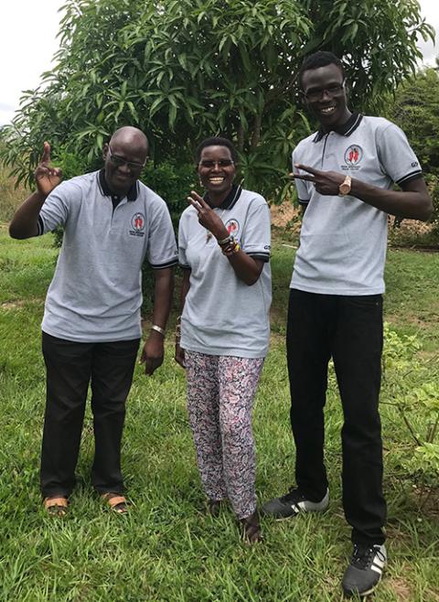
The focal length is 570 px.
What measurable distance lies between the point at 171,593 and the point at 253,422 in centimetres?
161

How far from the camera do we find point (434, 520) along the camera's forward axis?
2611mm

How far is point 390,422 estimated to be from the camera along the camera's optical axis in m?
3.67

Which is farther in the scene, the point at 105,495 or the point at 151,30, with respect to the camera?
the point at 151,30

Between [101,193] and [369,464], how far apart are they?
1585 mm

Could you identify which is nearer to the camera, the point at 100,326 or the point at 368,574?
the point at 368,574

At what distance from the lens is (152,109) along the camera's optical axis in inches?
194

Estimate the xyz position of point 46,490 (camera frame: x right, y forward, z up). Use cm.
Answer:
(-82, 266, -89)

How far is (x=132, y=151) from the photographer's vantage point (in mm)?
2432

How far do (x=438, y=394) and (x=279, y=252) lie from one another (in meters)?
9.01

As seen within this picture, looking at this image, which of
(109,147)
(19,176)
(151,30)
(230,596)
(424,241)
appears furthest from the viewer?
(424,241)

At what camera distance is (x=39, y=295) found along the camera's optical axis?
6.78 meters

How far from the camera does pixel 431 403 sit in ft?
7.95

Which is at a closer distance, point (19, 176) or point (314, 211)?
point (314, 211)

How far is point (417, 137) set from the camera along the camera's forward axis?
1528cm

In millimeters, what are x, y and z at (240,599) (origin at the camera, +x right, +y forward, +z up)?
(79, 2086, -1101)

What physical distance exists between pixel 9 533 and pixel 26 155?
18.9 ft

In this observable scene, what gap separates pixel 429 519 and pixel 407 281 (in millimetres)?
6882

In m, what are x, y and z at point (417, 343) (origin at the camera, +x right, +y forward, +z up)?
(0.96, 2.75, -0.21)

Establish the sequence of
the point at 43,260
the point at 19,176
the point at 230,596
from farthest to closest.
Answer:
the point at 43,260, the point at 19,176, the point at 230,596

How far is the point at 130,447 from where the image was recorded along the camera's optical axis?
324 cm

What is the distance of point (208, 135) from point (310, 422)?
409cm

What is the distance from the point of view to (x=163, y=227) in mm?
2652
